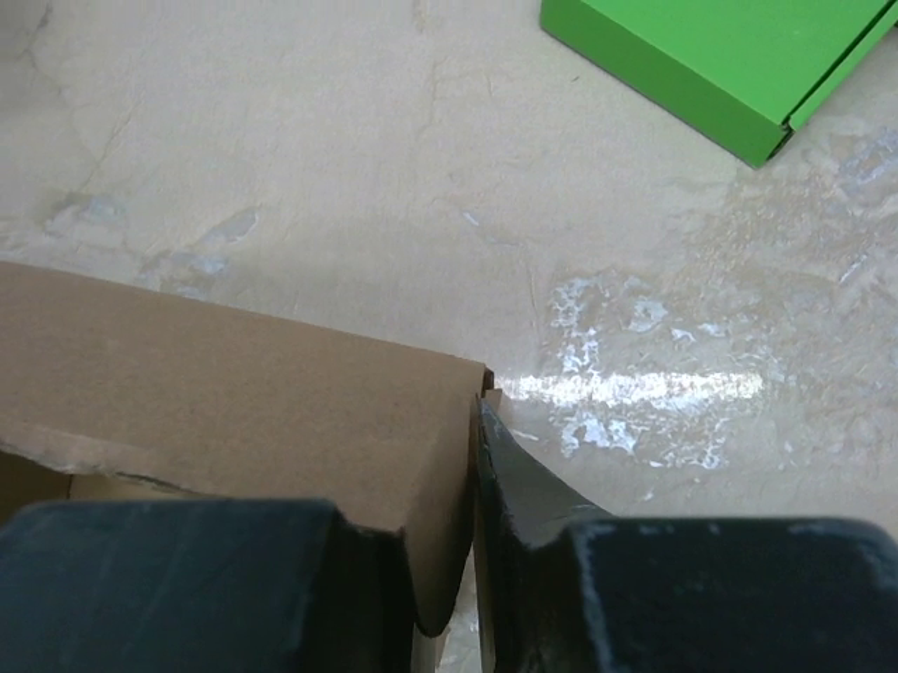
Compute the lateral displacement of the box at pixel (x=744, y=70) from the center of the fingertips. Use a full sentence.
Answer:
Seen from the wrist camera, the box at pixel (x=744, y=70) is offset from the fingertips by 11.5 cm right.
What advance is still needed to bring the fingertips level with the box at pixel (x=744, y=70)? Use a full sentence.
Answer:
The remaining forward travel before the fingers are even with the box at pixel (x=744, y=70) is 14.4 cm.
